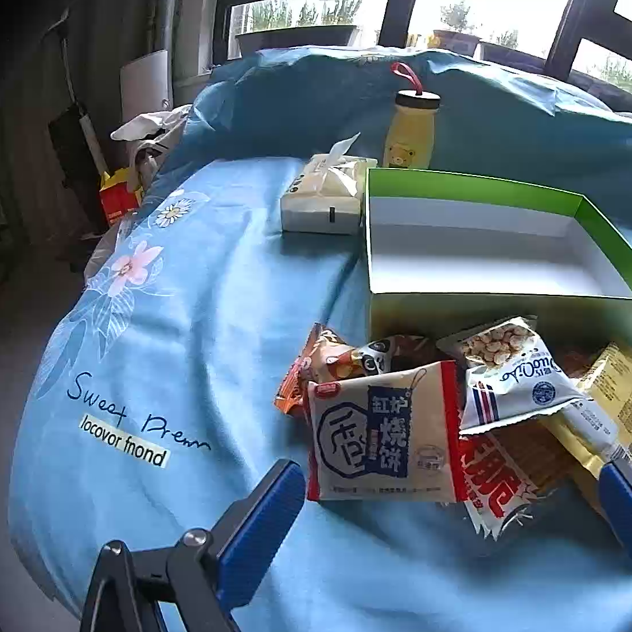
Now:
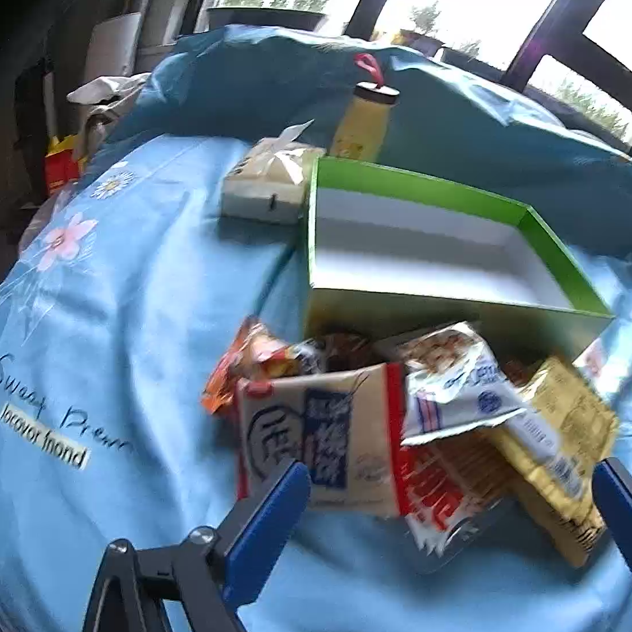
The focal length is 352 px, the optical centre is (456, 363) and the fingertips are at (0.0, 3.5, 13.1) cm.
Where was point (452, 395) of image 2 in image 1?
[508, 387]
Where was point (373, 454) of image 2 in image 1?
[432, 445]
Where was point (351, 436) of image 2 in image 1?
[412, 428]
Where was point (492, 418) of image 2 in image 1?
[547, 408]
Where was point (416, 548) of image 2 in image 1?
[474, 533]
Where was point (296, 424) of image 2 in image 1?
[361, 419]
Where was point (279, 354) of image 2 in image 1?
[345, 357]
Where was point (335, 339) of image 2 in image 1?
[397, 340]
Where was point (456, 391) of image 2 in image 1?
[512, 383]
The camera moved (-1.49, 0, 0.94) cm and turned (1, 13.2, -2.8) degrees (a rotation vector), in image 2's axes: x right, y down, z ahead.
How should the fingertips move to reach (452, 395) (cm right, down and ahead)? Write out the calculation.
In image 1: (508, 387)
Lens distortion: small
Corrected for the turn = (508, 387) rotated by (-1, -13.2, 2.8) degrees = (425, 394)
Disparity in x = 425 - 452 = -27 px
Pixels from centre = 425 - 456 = -31 px
Depth = (focal length * move right - pixels from centre * move ahead) / disparity = (352 * (-1.49) - (-31) * 0.94) / (-27) = (-524.48 - (-29.14)) / (-27) = -495.34 / (-27) = 18.3 cm
Right of the camera = (x - centre x) * depth / focal length = (452 - 456) * 18.3 / 352 = -0.2 cm
Down from the camera = (y - centre y) * depth / focal length = (395 - 363) * 18.3 / 352 = 1.7 cm
Offset = (right, down, depth) - fingertips = (-0.2, 1.7, 18.3) - (0.0, 3.5, 13.1) = (-0.2, -1.8, 5.2) cm
Between the fingers? no
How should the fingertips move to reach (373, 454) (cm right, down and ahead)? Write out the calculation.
In image 1: (432, 445)
Lens distortion: too large to triangulate
Depth by eye ~ 15.6 cm
Right of the camera ~ -3.8 cm
Down from the camera ~ 4.2 cm
Offset = (right, down, depth) - fingertips = (-3.8, 4.2, 15.6) - (0.0, 3.5, 13.1) = (-3.8, 0.7, 2.5) cm
Between the fingers? no
